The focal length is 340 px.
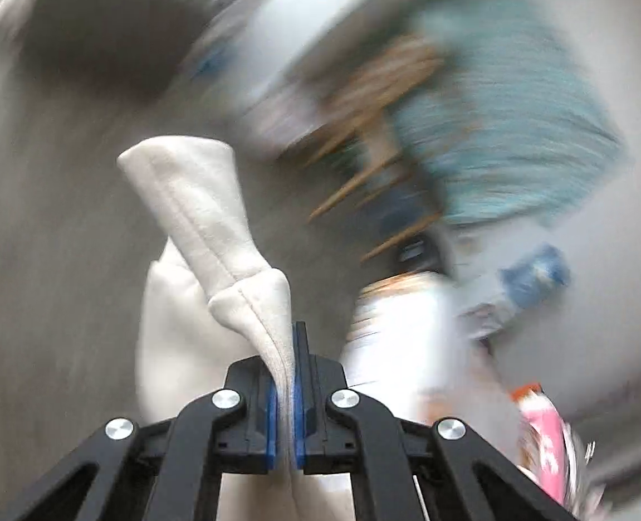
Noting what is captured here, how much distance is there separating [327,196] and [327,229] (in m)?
0.21

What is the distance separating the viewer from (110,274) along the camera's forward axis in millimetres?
622

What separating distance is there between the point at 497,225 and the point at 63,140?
6.587 feet

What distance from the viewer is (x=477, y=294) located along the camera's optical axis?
1834 millimetres

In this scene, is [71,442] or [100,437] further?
[71,442]

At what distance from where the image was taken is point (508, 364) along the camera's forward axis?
2094 millimetres

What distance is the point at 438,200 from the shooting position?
125.6 cm

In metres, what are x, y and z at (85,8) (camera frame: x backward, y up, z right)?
(-0.557, 0.672, -0.603)

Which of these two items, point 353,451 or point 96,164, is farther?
point 96,164

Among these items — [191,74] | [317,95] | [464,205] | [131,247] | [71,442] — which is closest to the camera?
[71,442]

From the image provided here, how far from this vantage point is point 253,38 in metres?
1.20

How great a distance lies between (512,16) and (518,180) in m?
0.90

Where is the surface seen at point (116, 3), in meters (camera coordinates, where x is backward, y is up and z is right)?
(-0.596, 0.691, -0.525)

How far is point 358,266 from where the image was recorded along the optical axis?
4.645ft

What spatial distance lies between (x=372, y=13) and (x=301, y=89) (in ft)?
1.61

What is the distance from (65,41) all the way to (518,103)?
77.10 inches

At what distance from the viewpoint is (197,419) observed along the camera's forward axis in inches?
2.77

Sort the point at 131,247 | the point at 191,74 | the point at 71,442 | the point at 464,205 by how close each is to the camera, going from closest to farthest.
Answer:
the point at 71,442 → the point at 131,247 → the point at 191,74 → the point at 464,205

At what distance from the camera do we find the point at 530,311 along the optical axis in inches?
74.73

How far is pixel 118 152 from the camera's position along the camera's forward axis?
76.8 centimetres

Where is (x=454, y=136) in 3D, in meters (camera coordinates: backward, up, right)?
(-1.647, 0.650, 0.728)

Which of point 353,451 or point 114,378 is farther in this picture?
point 114,378

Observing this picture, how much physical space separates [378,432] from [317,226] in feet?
4.14
